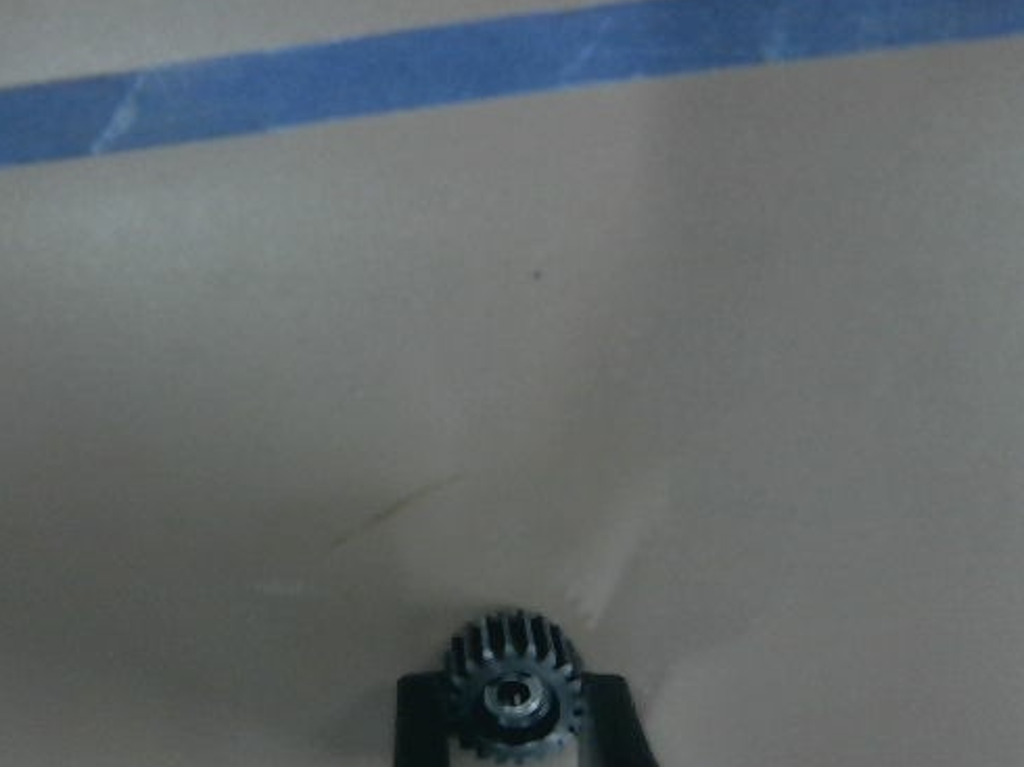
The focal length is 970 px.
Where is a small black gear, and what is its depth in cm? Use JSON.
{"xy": [510, 665], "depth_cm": 14.8}
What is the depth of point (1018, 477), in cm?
14.9
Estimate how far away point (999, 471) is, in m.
0.15
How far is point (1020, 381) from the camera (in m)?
0.14
